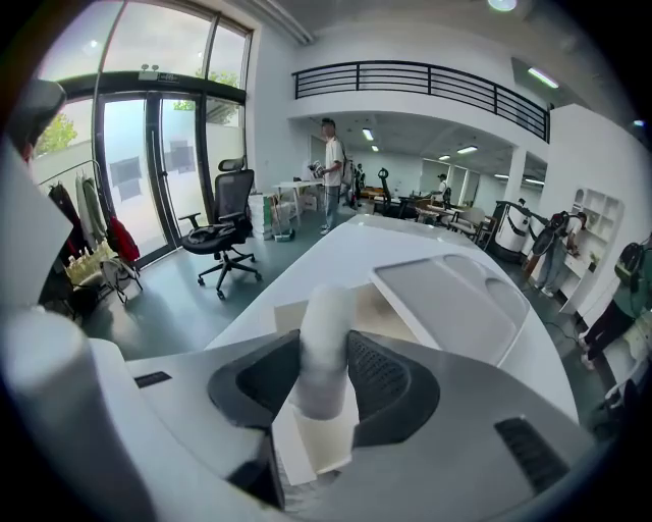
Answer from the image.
In the real scene, the spot at (272, 179) and the spot at (359, 163) are separated by 4.55m, point to point.
The range from the camera to the spot at (316, 218) is 3.27m.
When the spot at (269, 238) and the spot at (261, 157) are compared by camera distance, the farther is the spot at (261, 157).
With the spot at (232, 165) set to zero depth, the spot at (314, 241) sits at 1.02m.
Of the two, the spot at (359, 163) and the spot at (272, 179), the one nearest the camera is the spot at (272, 179).
